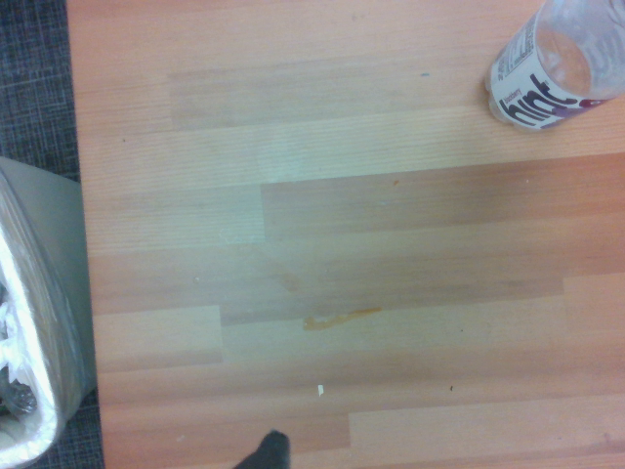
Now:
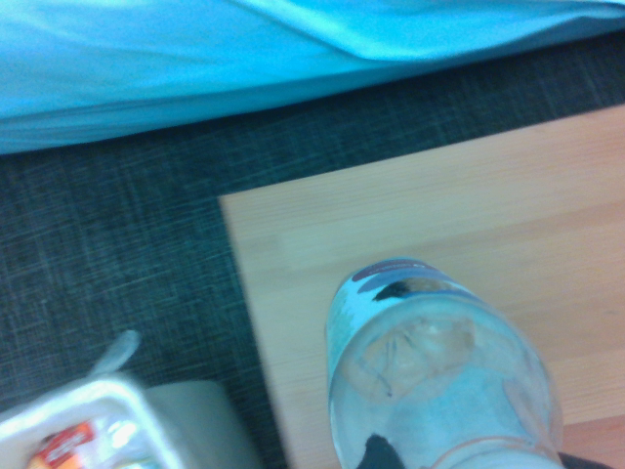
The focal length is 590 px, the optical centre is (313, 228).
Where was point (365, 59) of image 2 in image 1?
out of view
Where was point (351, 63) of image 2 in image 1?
out of view
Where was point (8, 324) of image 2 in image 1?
out of view
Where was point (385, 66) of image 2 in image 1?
out of view
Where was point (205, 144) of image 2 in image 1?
out of view
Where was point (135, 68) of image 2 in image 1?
out of view
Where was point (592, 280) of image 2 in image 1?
[394, 42]
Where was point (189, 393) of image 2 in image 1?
[46, 178]
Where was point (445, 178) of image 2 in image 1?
out of view
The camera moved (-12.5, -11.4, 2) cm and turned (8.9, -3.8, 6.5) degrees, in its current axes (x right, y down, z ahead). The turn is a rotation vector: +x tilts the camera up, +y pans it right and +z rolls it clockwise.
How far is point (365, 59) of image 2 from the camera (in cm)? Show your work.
Same point in image 1: out of view, so can't triangulate
Depth by eye ≈ 68.5 cm
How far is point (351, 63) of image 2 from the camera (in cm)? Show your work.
Same point in image 1: out of view, so can't triangulate
Depth by eye ≈ 69.6 cm
